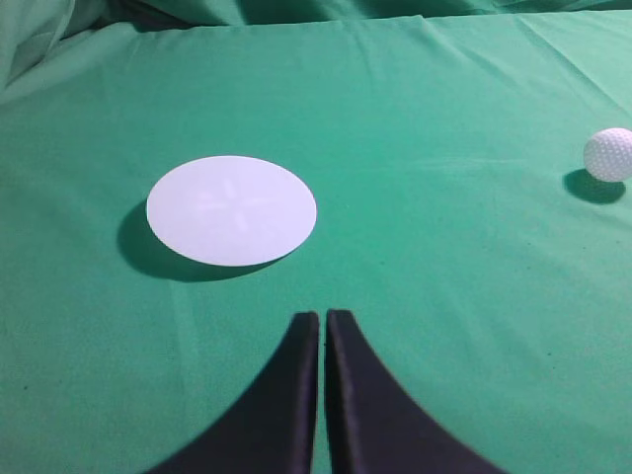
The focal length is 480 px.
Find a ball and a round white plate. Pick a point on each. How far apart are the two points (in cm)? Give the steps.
Ball: pixel (608, 147), depth ≈ 34.4 cm
Round white plate: pixel (227, 211), depth ≈ 33.7 cm
Difference across the image ≈ 27.1 cm
Depth difference = 34.4 - 33.7 = 0.7 cm
Total distance = sqrt(difference across the image^2 + depth difference^2) = sqrt(27.1^2 + 0.7^2) = 27.1 cm
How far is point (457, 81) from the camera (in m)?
0.512
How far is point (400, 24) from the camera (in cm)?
64.3
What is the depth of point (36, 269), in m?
0.305
